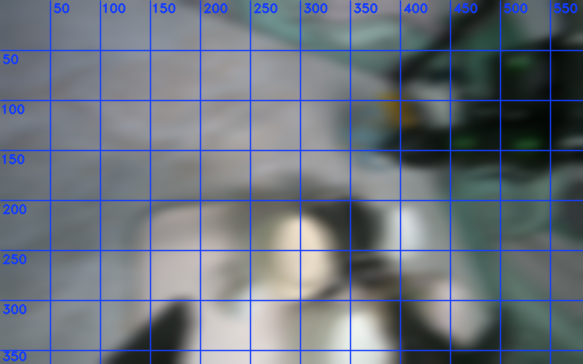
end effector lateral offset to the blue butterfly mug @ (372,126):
16.5 cm right
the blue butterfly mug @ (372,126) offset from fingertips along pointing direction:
32.9 cm
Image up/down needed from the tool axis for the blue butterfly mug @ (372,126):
Up
